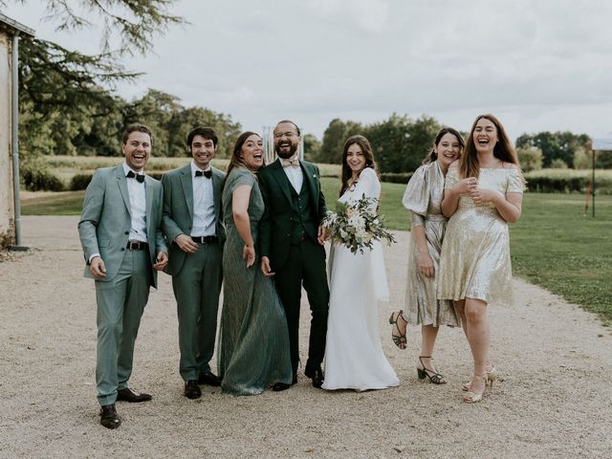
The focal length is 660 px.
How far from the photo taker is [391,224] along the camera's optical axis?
25391 millimetres

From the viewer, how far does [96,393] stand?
19.1ft

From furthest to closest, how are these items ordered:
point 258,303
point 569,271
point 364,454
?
1. point 569,271
2. point 258,303
3. point 364,454

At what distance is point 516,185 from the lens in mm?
5430

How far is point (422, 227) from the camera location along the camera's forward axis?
19.2 feet

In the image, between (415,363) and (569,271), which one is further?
(569,271)

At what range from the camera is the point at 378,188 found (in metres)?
6.08

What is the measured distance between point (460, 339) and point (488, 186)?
2.80m

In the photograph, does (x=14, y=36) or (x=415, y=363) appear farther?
(x=14, y=36)

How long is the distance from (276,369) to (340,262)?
3.60 ft

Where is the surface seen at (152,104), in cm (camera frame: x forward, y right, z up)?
(2542, -587, 477)

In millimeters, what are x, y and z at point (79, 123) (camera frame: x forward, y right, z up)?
(23625, -8041, 3757)

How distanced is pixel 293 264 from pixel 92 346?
9.99 ft

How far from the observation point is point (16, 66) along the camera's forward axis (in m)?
15.3

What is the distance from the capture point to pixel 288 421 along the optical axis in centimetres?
502

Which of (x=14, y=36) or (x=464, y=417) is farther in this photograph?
(x=14, y=36)

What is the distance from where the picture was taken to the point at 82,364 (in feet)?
22.2

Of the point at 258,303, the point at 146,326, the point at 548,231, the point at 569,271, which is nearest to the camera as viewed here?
the point at 258,303

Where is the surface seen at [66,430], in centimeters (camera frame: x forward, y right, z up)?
(486, -175, -147)

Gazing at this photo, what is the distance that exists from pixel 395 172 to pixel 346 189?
5963cm

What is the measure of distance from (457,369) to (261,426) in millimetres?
2360

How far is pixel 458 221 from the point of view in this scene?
18.1ft

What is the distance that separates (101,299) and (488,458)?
297 cm
